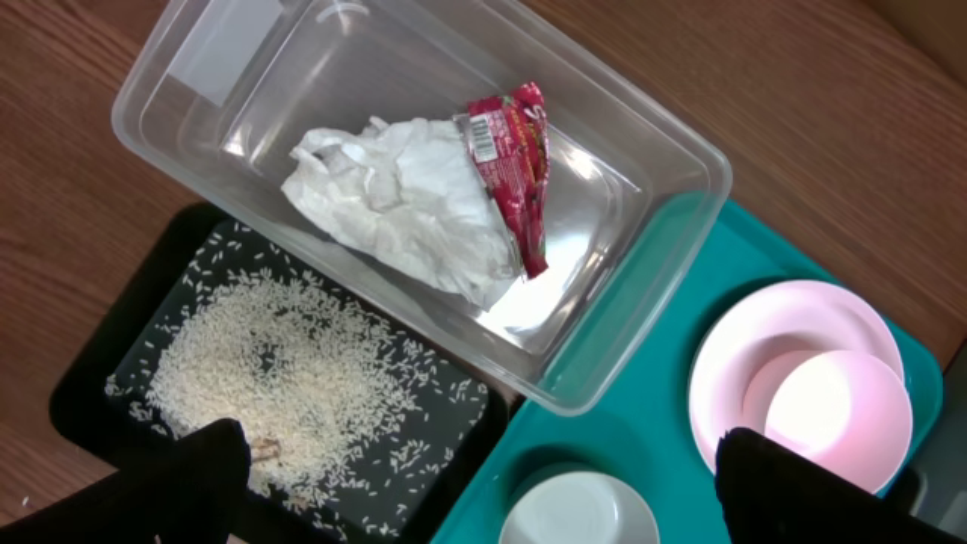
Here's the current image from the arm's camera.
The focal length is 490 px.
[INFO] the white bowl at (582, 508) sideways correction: 7.8 cm to the right
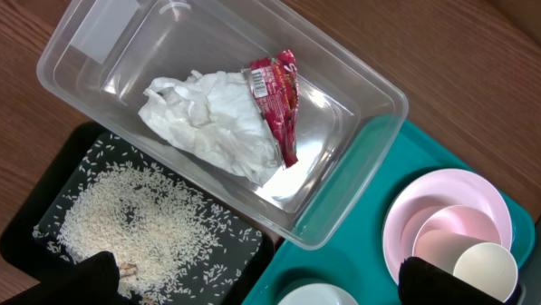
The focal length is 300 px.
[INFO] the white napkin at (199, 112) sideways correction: 7.0 cm to the left
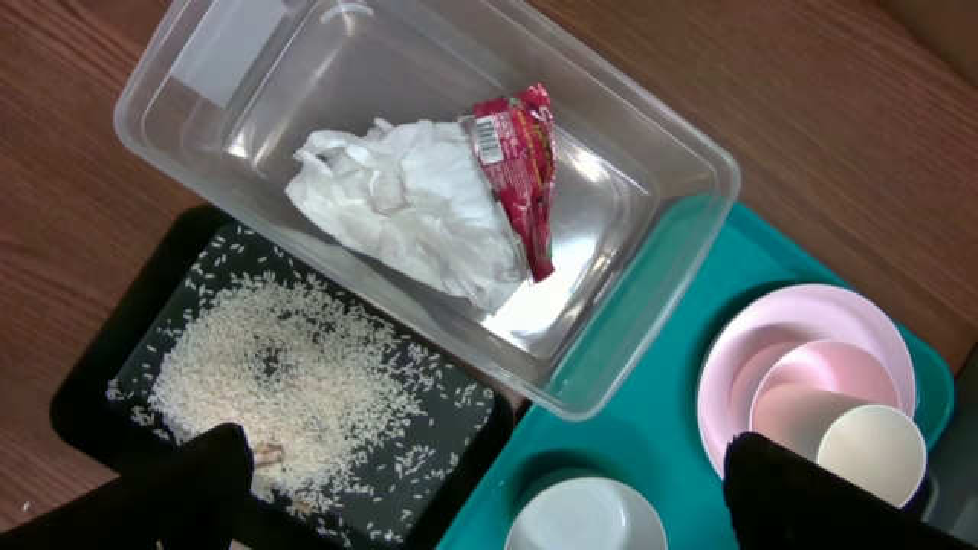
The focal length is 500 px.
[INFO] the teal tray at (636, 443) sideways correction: 11.8 cm to the right
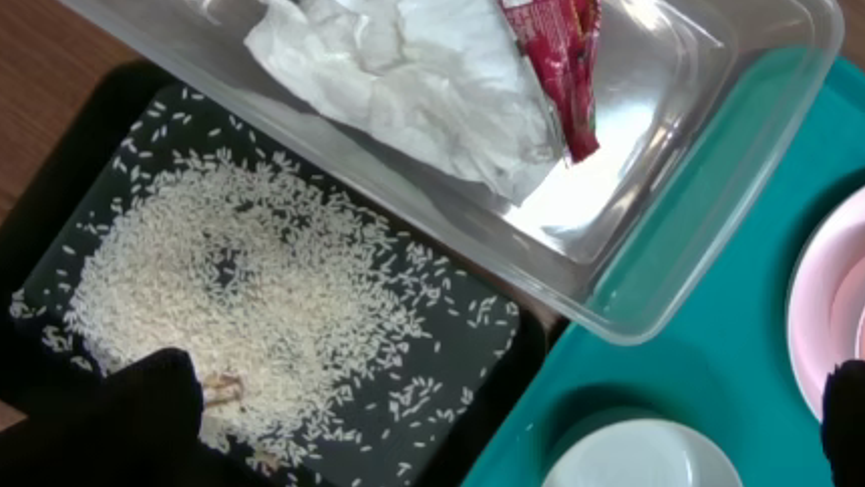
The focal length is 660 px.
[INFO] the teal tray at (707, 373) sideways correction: 11.7 cm to the right
